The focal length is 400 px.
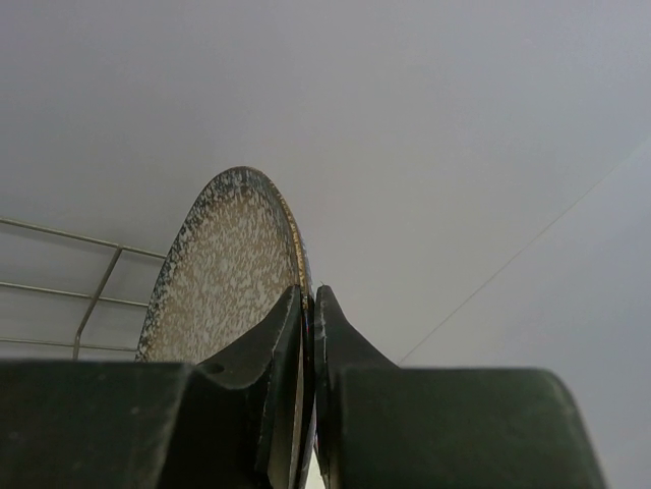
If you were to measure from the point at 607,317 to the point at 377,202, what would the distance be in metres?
0.314

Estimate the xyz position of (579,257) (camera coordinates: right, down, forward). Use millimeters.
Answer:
(323, 8, 503)

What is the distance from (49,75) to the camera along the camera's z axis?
0.239 m

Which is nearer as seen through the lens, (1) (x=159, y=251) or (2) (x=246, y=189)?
(2) (x=246, y=189)

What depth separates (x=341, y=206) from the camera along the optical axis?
39.3 cm

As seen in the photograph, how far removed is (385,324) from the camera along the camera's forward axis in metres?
0.571

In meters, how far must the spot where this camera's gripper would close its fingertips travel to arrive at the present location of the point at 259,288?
0.053

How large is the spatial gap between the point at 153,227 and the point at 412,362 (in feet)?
1.536

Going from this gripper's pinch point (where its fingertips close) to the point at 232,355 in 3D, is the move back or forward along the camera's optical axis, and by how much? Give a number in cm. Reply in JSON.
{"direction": "back", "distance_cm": 6.7}

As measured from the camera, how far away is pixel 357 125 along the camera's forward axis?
0.337m

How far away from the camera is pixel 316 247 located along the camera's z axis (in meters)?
0.420

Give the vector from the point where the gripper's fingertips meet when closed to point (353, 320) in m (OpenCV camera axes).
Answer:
(0.043, 0.077, 0.389)

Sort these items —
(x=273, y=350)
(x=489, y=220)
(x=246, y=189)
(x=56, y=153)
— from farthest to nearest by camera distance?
(x=489, y=220) → (x=56, y=153) → (x=246, y=189) → (x=273, y=350)

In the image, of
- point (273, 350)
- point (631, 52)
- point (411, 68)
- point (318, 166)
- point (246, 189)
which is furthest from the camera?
point (631, 52)

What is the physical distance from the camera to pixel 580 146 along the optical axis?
45.0 centimetres

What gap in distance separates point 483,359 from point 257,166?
426 mm

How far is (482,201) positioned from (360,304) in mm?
194

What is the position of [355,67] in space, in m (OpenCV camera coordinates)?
(0.023, -0.139, 0.303)

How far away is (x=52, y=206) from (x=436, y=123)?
1.063 ft

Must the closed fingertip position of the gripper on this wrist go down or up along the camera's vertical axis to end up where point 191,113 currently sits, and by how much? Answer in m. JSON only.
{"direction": "up", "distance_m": 0.115}

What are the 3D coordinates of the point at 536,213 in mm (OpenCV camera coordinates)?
(271, -48, 510)

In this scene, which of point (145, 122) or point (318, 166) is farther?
point (318, 166)

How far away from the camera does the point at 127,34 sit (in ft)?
0.782

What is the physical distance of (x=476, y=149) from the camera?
401 mm

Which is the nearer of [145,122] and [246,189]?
[246,189]

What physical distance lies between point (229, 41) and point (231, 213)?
0.397ft

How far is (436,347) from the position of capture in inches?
24.40
